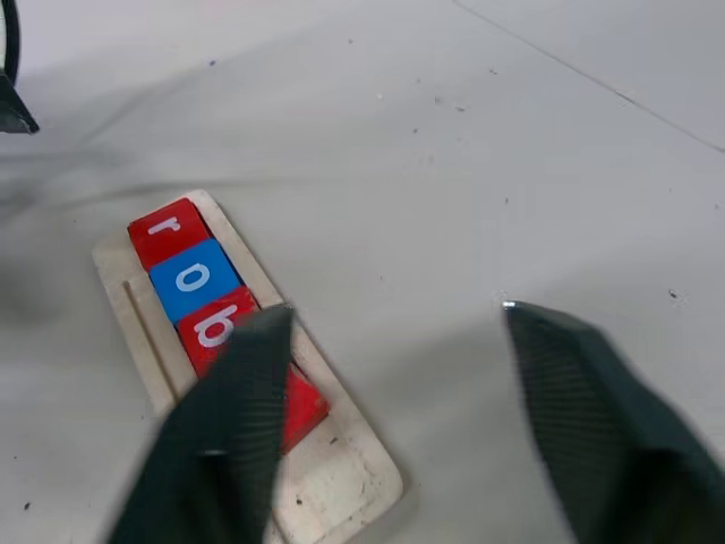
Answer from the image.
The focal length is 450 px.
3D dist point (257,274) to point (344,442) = 8.1 cm.
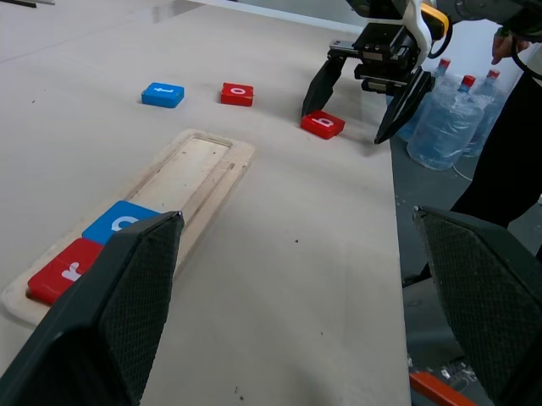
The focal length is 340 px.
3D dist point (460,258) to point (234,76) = 34.9 cm.
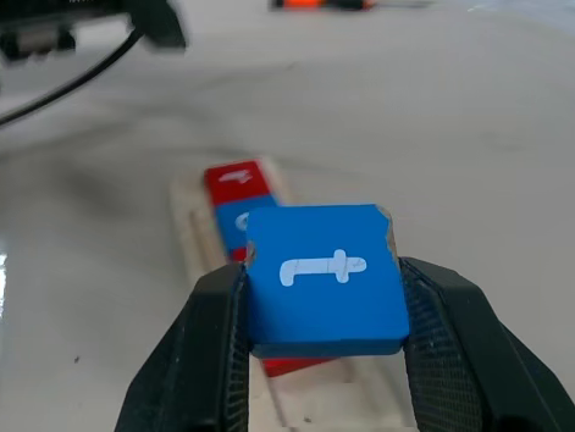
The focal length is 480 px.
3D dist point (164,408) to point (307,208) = 5.3 cm.
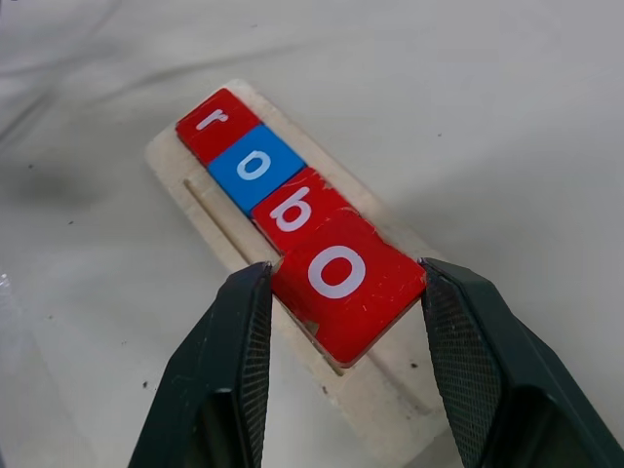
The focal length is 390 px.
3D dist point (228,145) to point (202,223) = 3.6 cm.
